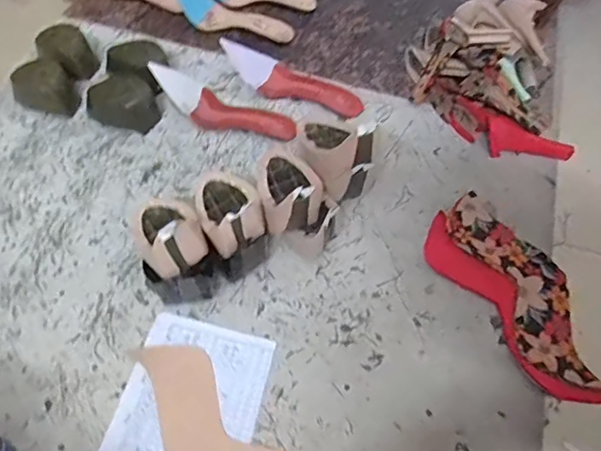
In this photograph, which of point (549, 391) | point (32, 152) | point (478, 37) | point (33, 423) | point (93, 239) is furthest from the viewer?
point (478, 37)

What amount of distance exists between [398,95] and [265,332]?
0.465 metres

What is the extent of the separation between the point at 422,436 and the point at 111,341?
36.6 centimetres

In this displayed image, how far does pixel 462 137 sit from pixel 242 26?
444 millimetres

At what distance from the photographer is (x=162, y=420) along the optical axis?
541 millimetres

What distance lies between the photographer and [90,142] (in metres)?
0.771

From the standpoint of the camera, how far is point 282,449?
53.8 cm

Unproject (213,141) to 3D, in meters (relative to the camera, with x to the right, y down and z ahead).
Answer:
(-0.136, -0.131, 0.786)

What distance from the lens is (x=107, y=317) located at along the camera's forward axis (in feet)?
1.994

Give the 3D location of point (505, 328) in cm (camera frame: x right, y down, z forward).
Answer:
(24.4, 12.3, 63.2)

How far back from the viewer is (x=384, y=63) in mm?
904

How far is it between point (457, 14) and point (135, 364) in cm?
75.8

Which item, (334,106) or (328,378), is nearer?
(328,378)

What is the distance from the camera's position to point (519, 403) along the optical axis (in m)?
0.583

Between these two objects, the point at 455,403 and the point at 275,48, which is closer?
the point at 455,403

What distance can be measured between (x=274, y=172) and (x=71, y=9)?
613mm

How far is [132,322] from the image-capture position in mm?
606

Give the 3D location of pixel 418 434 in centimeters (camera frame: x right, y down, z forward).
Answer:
(12.6, 22.3, 55.9)

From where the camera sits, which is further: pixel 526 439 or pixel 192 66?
pixel 192 66

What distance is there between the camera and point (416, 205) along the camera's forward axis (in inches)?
28.73

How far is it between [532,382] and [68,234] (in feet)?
1.974

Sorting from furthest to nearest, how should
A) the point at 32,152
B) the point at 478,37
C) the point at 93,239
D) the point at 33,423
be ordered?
1. the point at 478,37
2. the point at 32,152
3. the point at 93,239
4. the point at 33,423

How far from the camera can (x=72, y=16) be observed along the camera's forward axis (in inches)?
37.45
